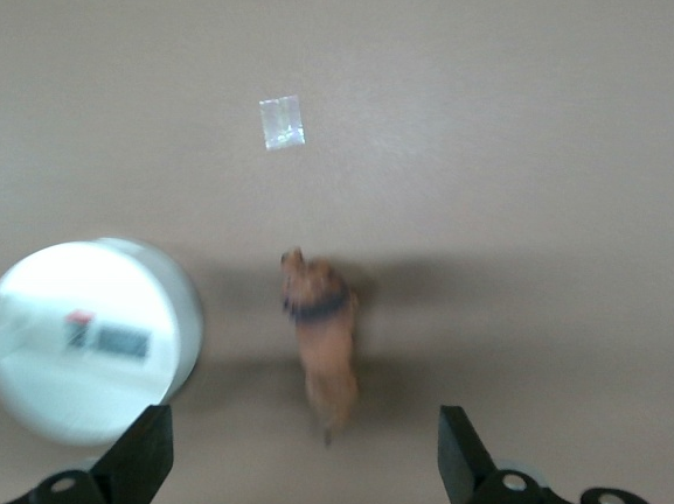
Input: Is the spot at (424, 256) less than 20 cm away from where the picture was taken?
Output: No.
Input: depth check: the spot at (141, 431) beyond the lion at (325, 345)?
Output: No.
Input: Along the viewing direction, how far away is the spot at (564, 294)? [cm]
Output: 27 cm.
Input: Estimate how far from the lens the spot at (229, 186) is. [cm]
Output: 28 cm.
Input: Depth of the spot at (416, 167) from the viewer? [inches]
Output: 11 in.
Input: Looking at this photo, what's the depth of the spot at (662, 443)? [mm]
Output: 277 mm.
